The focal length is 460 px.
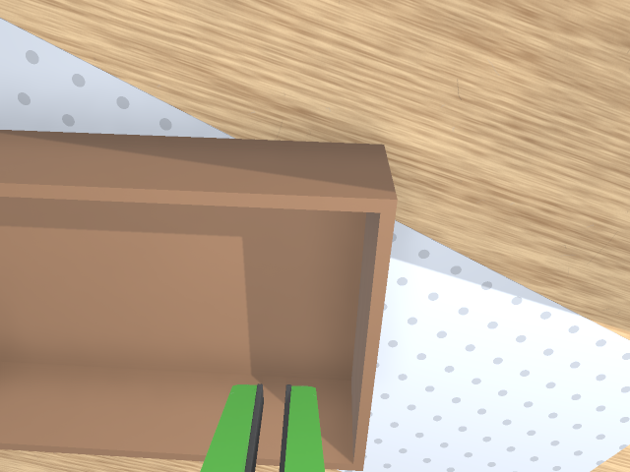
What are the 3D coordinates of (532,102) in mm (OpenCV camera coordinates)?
(124, -76, 263)

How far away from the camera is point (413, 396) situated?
1.274 feet

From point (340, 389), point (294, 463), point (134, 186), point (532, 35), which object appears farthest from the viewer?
point (340, 389)

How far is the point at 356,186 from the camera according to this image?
0.224 metres

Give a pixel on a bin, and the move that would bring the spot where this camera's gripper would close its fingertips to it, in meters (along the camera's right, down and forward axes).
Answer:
[187,289], offset (-0.084, 0.000, 0.223)

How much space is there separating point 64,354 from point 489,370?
34.7 cm

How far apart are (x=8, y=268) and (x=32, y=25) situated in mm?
177

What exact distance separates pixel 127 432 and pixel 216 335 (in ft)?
0.297

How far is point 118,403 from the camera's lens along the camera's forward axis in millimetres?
353

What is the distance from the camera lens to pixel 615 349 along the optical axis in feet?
1.152

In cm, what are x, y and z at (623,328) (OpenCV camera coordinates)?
(23.0, 6.9, 34.2)

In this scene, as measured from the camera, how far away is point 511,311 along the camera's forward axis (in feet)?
1.107

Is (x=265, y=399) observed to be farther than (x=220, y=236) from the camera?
Yes

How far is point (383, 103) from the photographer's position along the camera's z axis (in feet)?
0.876

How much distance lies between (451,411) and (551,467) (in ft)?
0.411

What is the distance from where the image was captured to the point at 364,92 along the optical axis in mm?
264

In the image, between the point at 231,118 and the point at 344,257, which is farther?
the point at 344,257

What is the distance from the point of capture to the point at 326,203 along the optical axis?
21.5cm
